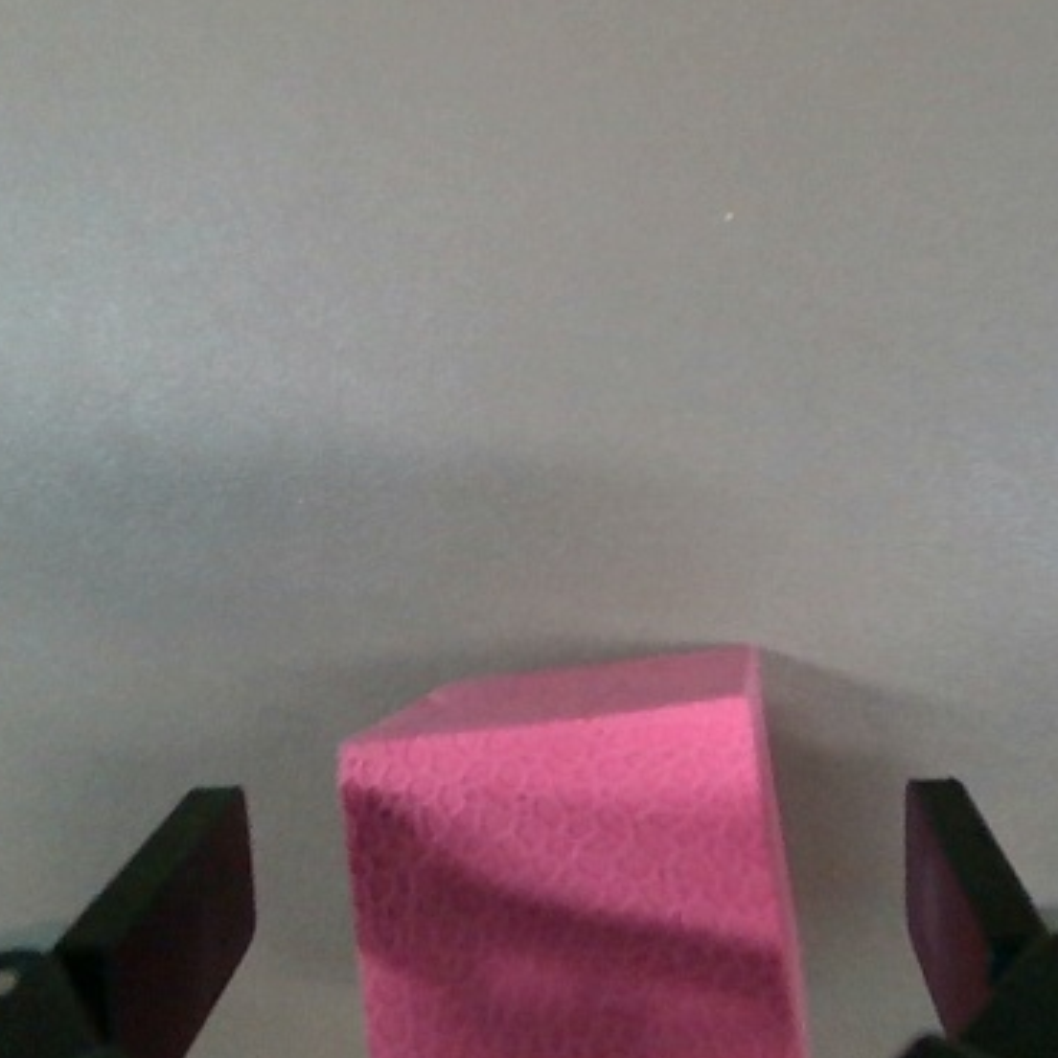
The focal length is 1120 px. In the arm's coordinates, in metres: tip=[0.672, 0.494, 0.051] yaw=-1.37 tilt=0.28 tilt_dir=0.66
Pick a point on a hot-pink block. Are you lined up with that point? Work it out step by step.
Hot-pink block: at (576, 909)
Going straight down, the gripper lands at: (580, 797)
Offset right in the image ≈ 0.001 m
Offset up in the image ≈ -0.015 m
Image right, in the arm's axes = (cos(yaw), sin(yaw)) = (cos(-1.37), sin(-1.37)) = (0.199, -0.980)
Image up, in the arm's axes = (-sin(yaw), cos(yaw)) = (0.980, 0.199)
Move = offset right * image right + offset up * image up = 0.001 * (0.199, -0.980) + (-0.015) * (0.980, 0.199) = (-0.015, -0.004) m
Target = tip + move = (0.672, 0.494) + (-0.015, -0.004) = (0.657, 0.490) m
Distance to move = sqrt((-0.015)^2 + (-0.004)^2) = 0.016 m
Lined up (within 0.02 m)? 0.016 < 0.02, so yes
